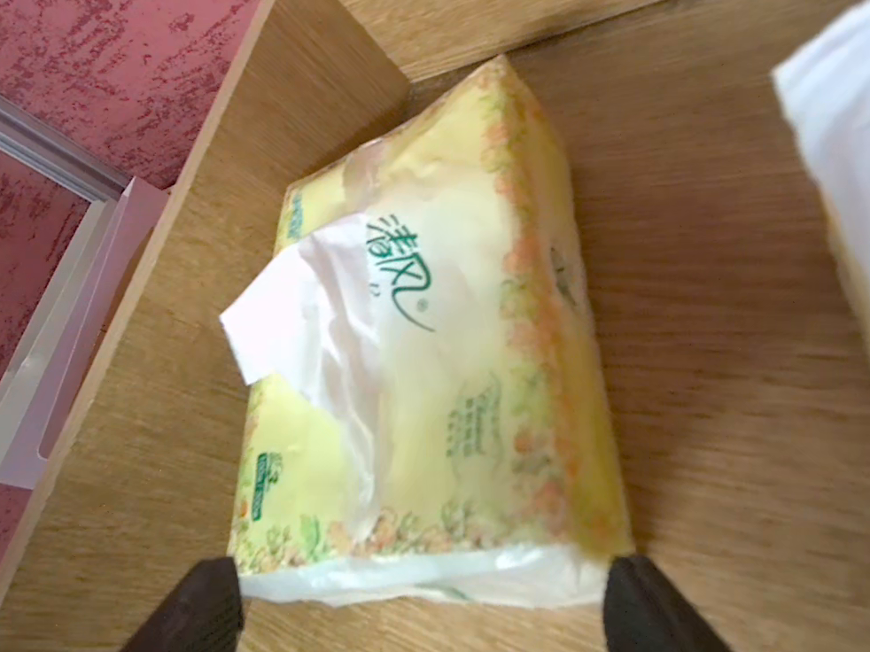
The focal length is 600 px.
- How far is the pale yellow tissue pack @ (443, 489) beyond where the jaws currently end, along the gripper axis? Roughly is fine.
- Roughly 3 cm.
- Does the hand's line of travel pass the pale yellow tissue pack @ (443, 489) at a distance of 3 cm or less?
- yes
